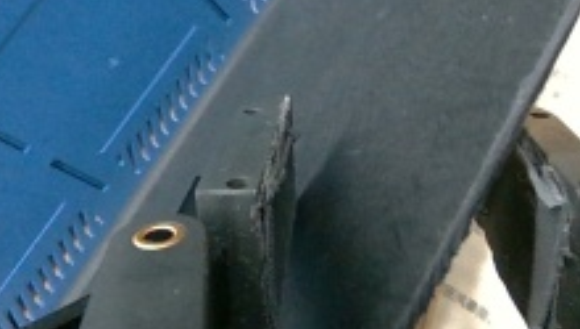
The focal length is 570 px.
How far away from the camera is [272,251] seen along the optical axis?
8.5 cm

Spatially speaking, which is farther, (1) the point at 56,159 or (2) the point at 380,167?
(1) the point at 56,159

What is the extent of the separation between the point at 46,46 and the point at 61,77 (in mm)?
12

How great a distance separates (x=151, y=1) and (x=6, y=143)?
2.69 inches

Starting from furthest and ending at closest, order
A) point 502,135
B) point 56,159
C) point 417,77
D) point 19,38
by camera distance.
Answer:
point 56,159
point 19,38
point 417,77
point 502,135

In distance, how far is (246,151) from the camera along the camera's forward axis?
87mm

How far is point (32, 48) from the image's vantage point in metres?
0.19

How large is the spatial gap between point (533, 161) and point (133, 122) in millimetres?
174

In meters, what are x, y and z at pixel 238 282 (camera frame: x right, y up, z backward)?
(-0.007, -0.016, -0.080)

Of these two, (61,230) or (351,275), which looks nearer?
(351,275)

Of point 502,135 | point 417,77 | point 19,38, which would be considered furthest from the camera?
point 19,38

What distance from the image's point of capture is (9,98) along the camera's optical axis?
0.19 metres

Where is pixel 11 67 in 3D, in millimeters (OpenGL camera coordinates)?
(-86, 31, -188)

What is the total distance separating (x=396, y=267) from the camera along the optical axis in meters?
0.08

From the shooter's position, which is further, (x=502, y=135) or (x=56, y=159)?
(x=56, y=159)

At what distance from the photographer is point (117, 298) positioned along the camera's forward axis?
0.06 metres

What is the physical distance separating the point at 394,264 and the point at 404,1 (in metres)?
0.07

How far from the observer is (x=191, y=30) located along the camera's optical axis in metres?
0.23

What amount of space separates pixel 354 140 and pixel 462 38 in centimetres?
2.7

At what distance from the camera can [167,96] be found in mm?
233

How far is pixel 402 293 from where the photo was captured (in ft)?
0.25

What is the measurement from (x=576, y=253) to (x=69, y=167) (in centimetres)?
18.7

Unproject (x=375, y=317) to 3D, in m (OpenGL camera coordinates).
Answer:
(0.012, -0.021, -0.078)
